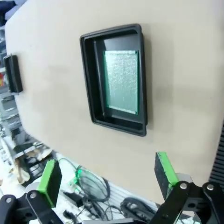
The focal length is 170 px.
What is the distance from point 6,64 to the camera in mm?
671

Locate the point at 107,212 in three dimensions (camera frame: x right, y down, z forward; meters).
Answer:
(-0.025, 0.563, 0.831)

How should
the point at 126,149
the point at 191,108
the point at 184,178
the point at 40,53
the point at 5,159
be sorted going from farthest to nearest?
the point at 5,159 > the point at 40,53 > the point at 126,149 > the point at 191,108 > the point at 184,178

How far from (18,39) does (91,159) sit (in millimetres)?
553

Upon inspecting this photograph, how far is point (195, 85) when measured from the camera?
9.01 inches

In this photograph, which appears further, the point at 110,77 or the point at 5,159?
the point at 5,159

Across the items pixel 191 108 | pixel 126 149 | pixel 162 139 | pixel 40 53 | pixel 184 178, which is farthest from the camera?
pixel 40 53

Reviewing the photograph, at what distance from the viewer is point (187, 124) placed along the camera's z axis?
0.258 m

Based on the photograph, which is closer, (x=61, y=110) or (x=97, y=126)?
(x=97, y=126)

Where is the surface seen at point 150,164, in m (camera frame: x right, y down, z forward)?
(0.082, 0.112, 0.337)

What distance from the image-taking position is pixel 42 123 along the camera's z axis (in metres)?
0.636

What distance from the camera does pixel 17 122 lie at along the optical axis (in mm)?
2246

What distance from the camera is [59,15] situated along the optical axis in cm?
37.3

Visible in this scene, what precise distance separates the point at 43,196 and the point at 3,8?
299.8 cm

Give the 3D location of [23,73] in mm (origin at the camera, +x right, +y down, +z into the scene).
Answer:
(-370, -163, 623)

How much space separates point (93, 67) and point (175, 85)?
0.170 metres

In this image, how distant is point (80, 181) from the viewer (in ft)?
2.877

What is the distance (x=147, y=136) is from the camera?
320 mm

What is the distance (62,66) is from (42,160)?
2959mm

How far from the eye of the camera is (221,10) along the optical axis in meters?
0.164

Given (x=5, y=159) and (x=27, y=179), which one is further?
(x=27, y=179)

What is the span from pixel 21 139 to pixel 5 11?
221.8 cm

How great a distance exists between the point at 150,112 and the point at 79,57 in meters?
0.205
